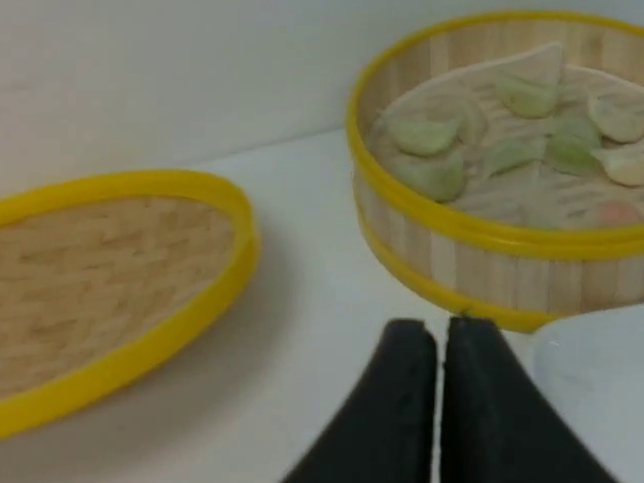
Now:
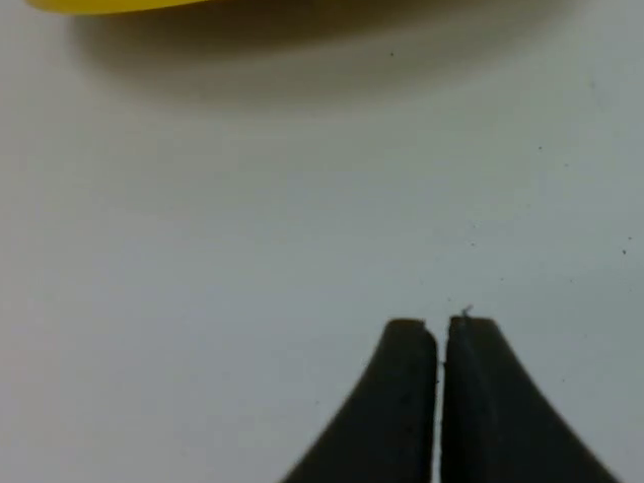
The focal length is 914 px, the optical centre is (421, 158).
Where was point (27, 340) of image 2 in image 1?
out of view
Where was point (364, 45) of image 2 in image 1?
[92, 419]
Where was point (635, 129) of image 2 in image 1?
out of view
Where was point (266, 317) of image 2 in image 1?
out of view
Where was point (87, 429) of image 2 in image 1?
out of view
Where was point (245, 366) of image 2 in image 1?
out of view
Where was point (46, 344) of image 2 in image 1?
out of view
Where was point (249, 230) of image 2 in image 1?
out of view
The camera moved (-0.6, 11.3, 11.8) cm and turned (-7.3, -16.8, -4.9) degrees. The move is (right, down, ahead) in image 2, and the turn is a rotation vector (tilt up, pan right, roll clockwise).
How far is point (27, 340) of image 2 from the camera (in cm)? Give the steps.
Match in image 1: out of view, so can't triangulate
Estimated depth ≈ 30.2 cm
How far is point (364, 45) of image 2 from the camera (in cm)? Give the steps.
Match in image 1: (92, 419)
Lens distortion: small
Corrected for the turn = (92, 419) rotated by (7.3, 16.8, 4.9) degrees = (363, 269)
Shift in y = 269 - 45 = 224 px
Pixels from centre = 269 - 158 = 111 px
Depth = (focal length × move down - pixels from centre × move ahead) / shift = (914 × 11.3 - 111 × 11.8) / 224 = (10328.2 - 1309.8) / 224 = 9018.4 / 224 = 40.3 cm
